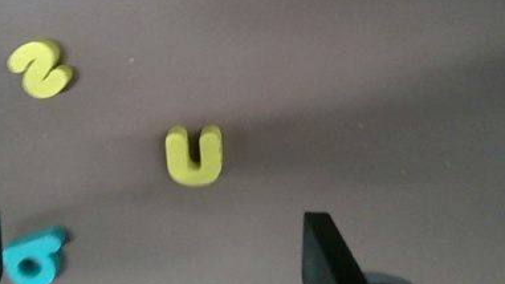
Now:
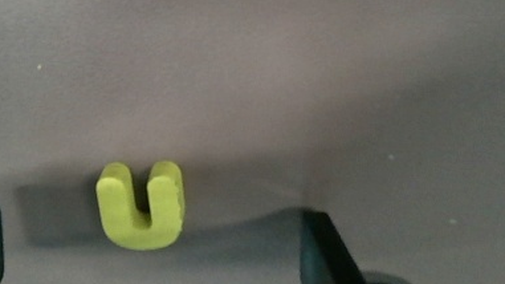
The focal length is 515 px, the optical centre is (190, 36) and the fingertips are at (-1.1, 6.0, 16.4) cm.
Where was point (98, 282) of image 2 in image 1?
[162, 208]
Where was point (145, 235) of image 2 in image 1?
[196, 175]
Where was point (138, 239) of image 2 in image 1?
[191, 178]
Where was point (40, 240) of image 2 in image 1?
[124, 178]
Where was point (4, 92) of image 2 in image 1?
[108, 75]
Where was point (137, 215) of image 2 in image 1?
[191, 162]
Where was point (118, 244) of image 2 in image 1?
[177, 181]
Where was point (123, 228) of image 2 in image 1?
[182, 170]
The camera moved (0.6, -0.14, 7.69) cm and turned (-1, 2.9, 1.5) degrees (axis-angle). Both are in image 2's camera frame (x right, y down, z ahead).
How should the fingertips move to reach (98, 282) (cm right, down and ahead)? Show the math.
Match in image 1: (162, 208)
Lens distortion: small
Without the rotation = (162, 208) rotated by (1, -2.9, -1.5) degrees = (140, 200)
Parallax in y = 200 - 282 = -82 px
Pixels from centre = 200 - 36 = 164 px
Depth = (focal length · move down - pixels from centre · move ahead) / parallax = (515 · (-0.14) - 164 · 7.69) / (-82) = (-72.1 - 1261.16) / (-82) = -1333.26 / (-82) = 16.3 cm
Right of the camera = (x - centre x) · depth / focal length = (98 - 190) · 16.3 / 515 = -2.9 cm
Down from the camera = (y - centre y) · depth / focal length = (282 - 36) · 16.3 / 515 = 7.8 cm
From the fingertips = (right, down, depth) - fingertips = (-2.9, 7.8, 16.3) - (-1.1, 6.0, 16.4) = (-1.8, 1.8, -0.1) cm
Between the fingers? maybe
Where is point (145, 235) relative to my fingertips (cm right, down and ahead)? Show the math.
Match in image 1: (196, 175)
Lens distortion: small
Without the rotation = (196, 175) rotated by (1, -2.9, -1.5) degrees = (173, 166)
Parallax in y = 166 - 235 = -69 px
Pixels from centre = 166 - 36 = 130 px
Depth = (focal length · move down - pixels from centre · move ahead) / parallax = (515 · (-0.14) - 130 · 7.69) / (-69) = (-72.1 - 999.7) / (-69) = -1071.8 / (-69) = 15.5 cm
Right of the camera = (x - centre x) · depth / focal length = (145 - 190) · 15.5 / 515 = -1.4 cm
Down from the camera = (y - centre y) · depth / focal length = (235 - 36) · 15.5 / 515 = 6.0 cm
From the fingertips = (right, down, depth) - fingertips = (-1.4, 6.0, 15.5) - (-1.1, 6.0, 16.4) = (-0.3, 0.0, -0.9) cm
Between the fingers? yes
